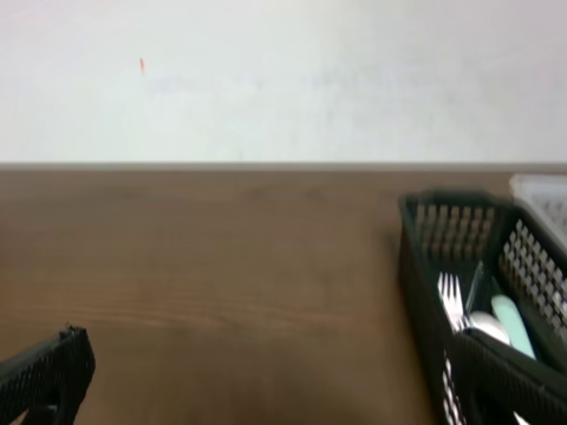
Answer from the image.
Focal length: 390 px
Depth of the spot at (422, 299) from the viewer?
It's about 326 mm away.
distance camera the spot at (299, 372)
327 mm.
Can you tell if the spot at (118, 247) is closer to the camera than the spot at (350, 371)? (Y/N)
N
